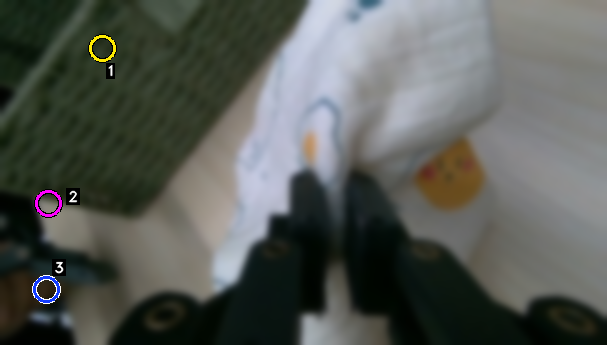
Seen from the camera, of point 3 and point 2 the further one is point 2.
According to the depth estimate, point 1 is 7.8 inches from the camera.
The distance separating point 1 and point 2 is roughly 10.9 inches.
